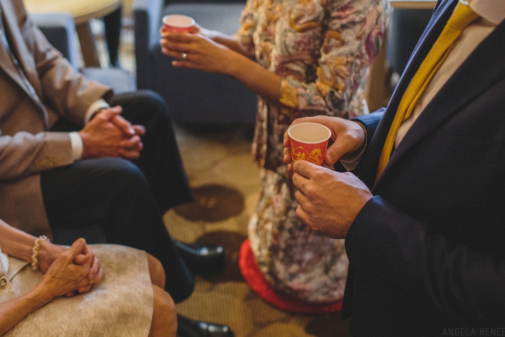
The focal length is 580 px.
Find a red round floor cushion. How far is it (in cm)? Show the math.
Location: (272, 294)
Edge pixels: (238, 263), (337, 311)
Apparent span = √((337 - 238)² + (311 - 263)²) = 110 px
True span ≈ 28.6 cm
Depth = focal length · true span / apparent span = 580 · 28.6 / 110 = 150.8 cm
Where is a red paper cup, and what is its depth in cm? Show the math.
Location: (309, 142)
Edge pixels: (299, 124), (321, 166)
Apparent span = √((321 - 299)² + (166 - 124)²) = 47 px
True span ≈ 8.1 cm
Depth = focal length · true span / apparent span = 580 · 8.1 / 47 = 100.0 cm
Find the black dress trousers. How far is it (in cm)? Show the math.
Location: (124, 192)
Edge pixels: (118, 95), (176, 301)
Apparent span = √((176 - 118)² + (301 - 95)²) = 214 px
True span ≈ 47.4 cm
Depth = focal length · true span / apparent span = 580 · 47.4 / 214 = 128.5 cm
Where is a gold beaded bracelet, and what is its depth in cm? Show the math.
Location: (37, 250)
Edge pixels: (32, 268), (41, 235)
Apparent span = √((41 - 32)² + (268 - 235)²) = 34 px
True span ≈ 6.6 cm
Depth = focal length · true span / apparent span = 580 · 6.6 / 34 = 112.6 cm
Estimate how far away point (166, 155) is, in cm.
148.4
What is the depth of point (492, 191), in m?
0.866
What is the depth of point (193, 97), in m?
2.026
